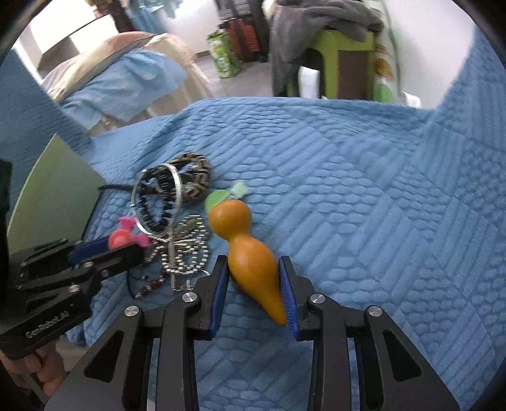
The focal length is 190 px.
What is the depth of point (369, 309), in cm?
6.3
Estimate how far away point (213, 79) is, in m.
1.23
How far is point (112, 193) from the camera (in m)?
0.19
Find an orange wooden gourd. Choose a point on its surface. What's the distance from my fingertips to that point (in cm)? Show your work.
Where the fingertips would meet: at (252, 264), depth ≈ 12.9 cm
Orange wooden gourd: at (252, 263), depth ≈ 10.3 cm
Forward = object depth - fingertip depth = 10.3 - 12.9 = -2.6 cm
Right of the fingertips ≈ 0.0 cm
Down from the fingertips ≈ -0.8 cm
Distance = √(forward² + right² + down²) = √((-2.6)² + 0.0² + (-0.8)²) = 2.7 cm
